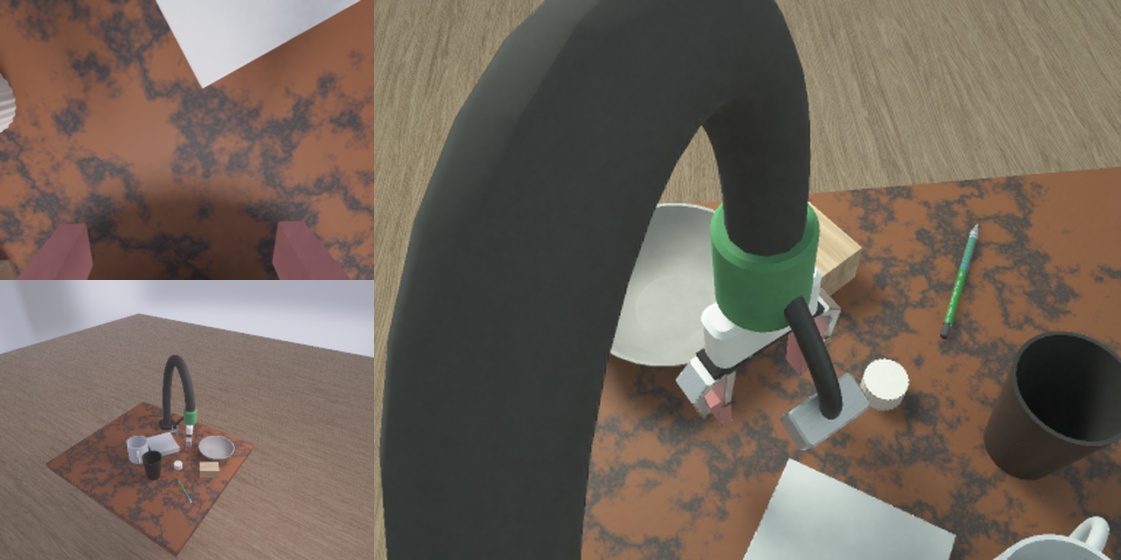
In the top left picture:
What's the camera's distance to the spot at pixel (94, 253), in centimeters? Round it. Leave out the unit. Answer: 15
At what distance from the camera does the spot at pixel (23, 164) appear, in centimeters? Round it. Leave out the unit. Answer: 13
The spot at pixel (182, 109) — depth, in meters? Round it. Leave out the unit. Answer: 0.12
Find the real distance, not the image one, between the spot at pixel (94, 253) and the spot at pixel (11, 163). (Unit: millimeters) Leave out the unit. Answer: 69
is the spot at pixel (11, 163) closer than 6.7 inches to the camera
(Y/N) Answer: Y.
